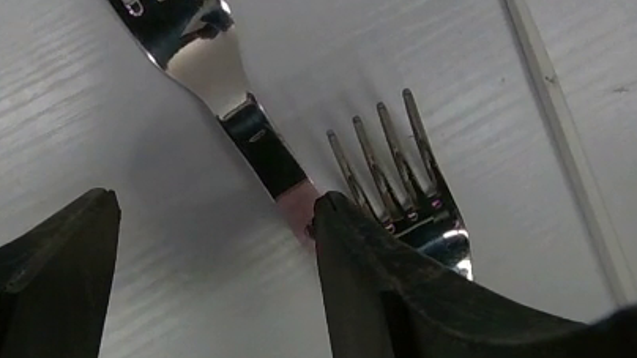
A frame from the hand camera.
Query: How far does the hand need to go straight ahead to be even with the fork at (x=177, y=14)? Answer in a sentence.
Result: Projected onto the approach axis, the distance from the fingertips to the fork at (x=177, y=14) comes to 3.3 cm.
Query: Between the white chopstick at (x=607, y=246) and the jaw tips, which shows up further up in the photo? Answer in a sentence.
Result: In the photo, the jaw tips appear further up.
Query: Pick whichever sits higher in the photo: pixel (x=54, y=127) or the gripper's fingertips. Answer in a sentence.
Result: Pixel (x=54, y=127) is higher in the photo.
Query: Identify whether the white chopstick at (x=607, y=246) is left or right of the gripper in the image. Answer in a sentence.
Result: With respect to the fingers, the white chopstick at (x=607, y=246) is located on the right.
